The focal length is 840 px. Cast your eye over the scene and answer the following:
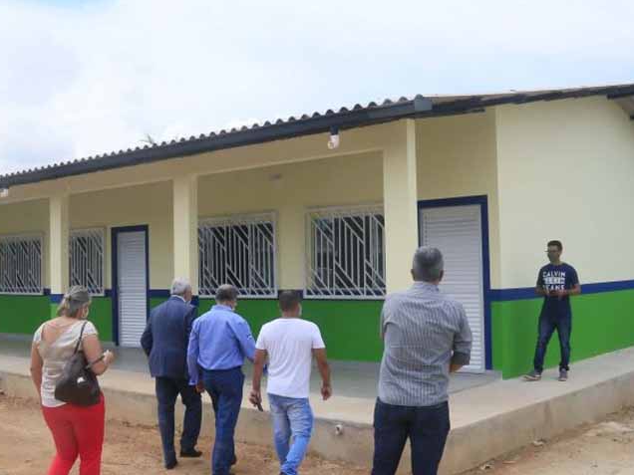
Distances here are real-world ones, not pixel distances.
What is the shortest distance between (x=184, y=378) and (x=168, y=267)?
626 cm

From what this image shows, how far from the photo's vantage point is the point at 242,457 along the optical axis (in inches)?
288

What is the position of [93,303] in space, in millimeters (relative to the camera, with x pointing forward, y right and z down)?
(14486, -3918, 1152)

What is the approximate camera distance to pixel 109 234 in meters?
14.0

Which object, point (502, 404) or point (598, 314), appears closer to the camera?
point (502, 404)

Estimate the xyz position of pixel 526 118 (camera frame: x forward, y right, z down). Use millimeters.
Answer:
(9696, 2398, -1358)

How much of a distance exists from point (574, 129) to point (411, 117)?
371 centimetres

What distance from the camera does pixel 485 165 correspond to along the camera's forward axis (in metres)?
9.25

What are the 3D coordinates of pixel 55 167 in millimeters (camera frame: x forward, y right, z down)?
(11232, -3559, -950)

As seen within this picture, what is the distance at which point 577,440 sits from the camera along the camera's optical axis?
790 cm

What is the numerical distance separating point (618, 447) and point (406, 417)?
12.8 ft

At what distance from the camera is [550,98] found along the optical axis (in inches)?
381

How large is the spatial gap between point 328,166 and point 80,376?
20.5 feet

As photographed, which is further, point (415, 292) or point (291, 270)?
point (291, 270)

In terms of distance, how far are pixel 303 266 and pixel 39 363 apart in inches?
239

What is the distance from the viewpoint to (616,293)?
11437 millimetres

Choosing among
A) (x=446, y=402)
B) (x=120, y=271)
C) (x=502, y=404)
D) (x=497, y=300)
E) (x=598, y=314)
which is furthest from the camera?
(x=120, y=271)

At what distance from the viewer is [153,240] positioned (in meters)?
13.2

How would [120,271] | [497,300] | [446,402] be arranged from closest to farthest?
[446,402] < [497,300] < [120,271]

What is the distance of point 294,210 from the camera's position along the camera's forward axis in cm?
1126

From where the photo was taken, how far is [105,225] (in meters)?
14.1

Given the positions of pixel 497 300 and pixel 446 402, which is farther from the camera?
pixel 497 300

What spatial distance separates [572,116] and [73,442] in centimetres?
770
